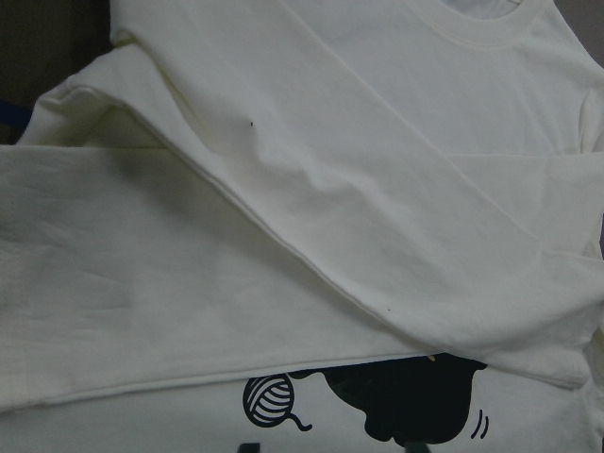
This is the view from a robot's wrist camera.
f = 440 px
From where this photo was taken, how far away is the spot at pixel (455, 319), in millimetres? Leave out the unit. 307
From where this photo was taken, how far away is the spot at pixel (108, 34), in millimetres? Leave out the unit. 225
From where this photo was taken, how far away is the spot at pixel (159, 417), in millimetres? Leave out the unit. 221
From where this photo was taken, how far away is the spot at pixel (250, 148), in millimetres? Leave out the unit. 254
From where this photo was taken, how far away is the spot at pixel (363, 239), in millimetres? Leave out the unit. 283
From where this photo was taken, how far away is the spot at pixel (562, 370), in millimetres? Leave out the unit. 362
